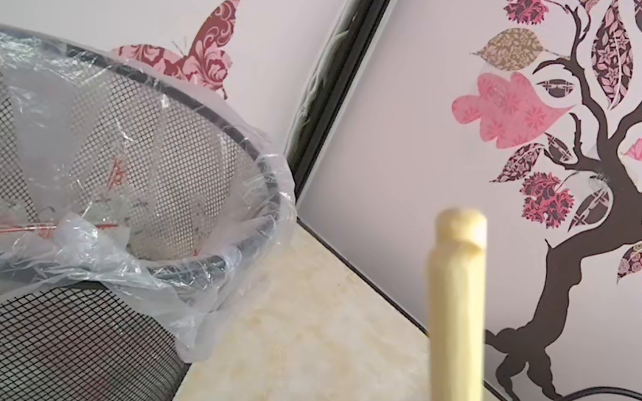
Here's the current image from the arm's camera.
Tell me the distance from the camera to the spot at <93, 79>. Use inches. 16.7 inches
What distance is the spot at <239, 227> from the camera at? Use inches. 12.8 inches
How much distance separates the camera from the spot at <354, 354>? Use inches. 27.0 inches
